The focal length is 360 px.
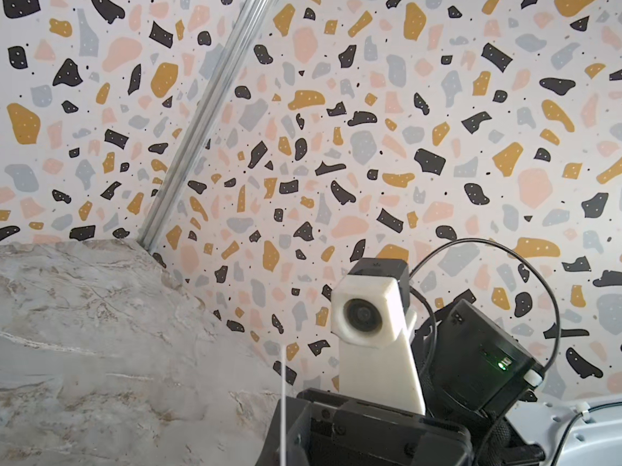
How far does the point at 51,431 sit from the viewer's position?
13.84 inches

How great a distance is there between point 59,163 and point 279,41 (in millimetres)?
471

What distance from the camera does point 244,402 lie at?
1.882 ft

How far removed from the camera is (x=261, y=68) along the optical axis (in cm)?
78.2

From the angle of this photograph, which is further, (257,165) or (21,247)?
(257,165)

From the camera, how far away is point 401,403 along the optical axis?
0.208 metres

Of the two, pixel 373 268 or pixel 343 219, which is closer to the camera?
pixel 373 268

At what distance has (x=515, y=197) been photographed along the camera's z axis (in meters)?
0.666

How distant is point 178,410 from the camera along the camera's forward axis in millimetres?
478

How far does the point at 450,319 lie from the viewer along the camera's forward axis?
27.3 cm

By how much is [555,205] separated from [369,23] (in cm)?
44.5

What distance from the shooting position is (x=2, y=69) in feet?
1.478

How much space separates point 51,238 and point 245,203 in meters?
0.379

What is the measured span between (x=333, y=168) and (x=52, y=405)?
584 millimetres

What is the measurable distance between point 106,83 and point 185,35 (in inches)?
6.69

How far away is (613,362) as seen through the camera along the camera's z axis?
621mm

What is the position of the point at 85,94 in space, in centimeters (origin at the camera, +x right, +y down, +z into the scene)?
(-35.4, -20.0, 56.0)

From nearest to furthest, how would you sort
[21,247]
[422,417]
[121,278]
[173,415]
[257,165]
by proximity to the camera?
[422,417] → [173,415] → [21,247] → [121,278] → [257,165]

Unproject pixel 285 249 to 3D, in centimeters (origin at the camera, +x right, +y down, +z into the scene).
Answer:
(-5.8, 3.7, 77.9)

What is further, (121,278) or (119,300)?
(121,278)

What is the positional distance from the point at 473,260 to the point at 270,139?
0.453 meters

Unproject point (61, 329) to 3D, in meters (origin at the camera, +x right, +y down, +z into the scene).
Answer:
(-0.349, 0.126, 0.471)

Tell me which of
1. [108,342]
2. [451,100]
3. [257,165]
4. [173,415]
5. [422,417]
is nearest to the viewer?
[422,417]
